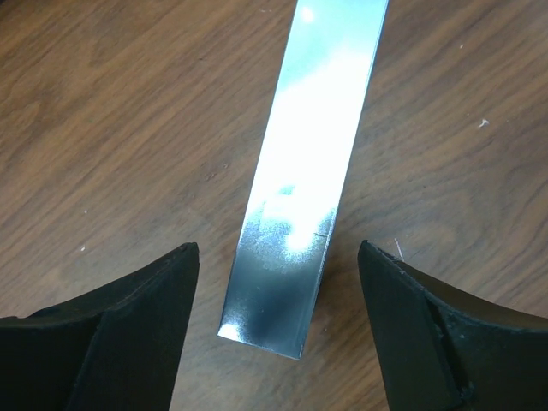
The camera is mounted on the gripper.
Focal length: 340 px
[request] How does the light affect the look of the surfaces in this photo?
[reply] Bright light makes a strong glare on the long shiny object.
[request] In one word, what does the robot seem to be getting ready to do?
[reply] Grasping
[request] What is the distance between the camera and point 407,142 in mm?
[reply] Approx. 176mm.
[request] Could you estimate how far point 330,336 is from the camera in mm?
[reply] Approx. 179mm.
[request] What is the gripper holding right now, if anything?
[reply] Nothing, its jaws are open
